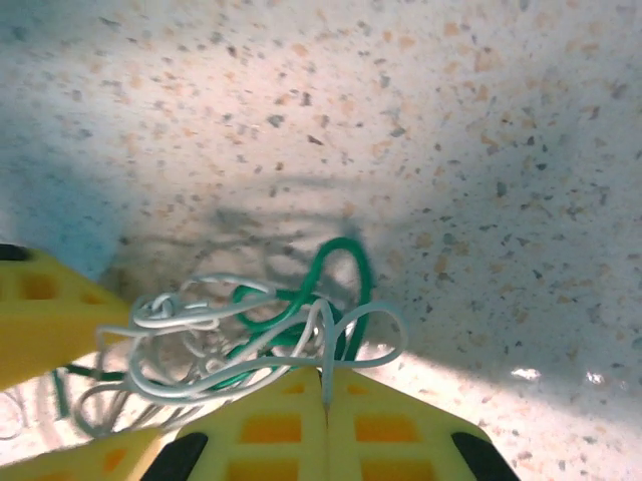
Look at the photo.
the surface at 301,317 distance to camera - 109 mm
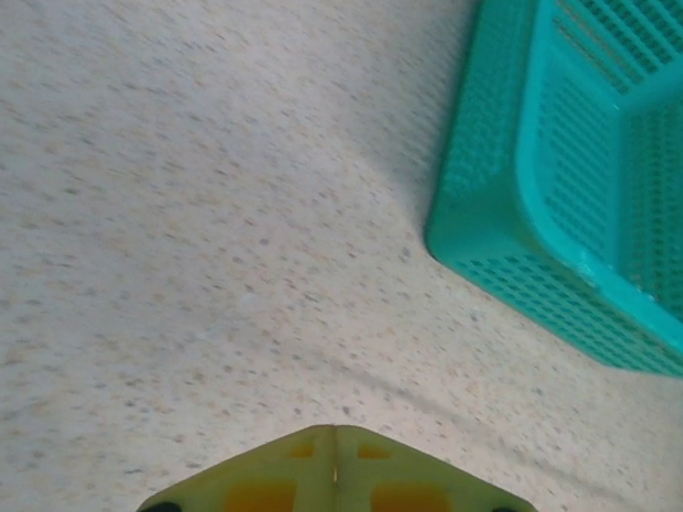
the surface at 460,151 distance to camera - 320 mm
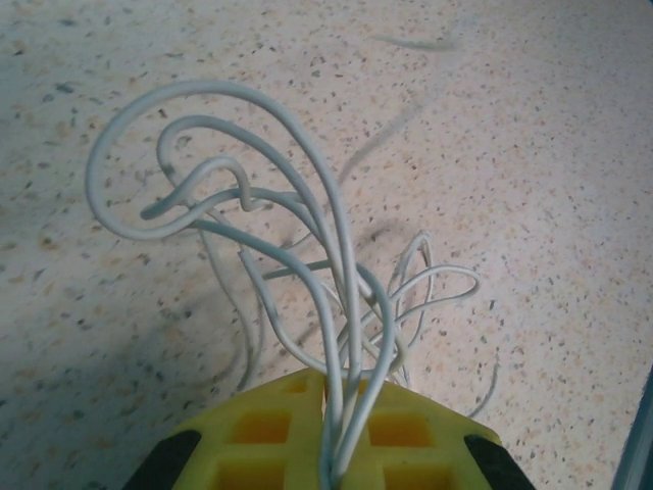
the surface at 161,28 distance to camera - 147 mm
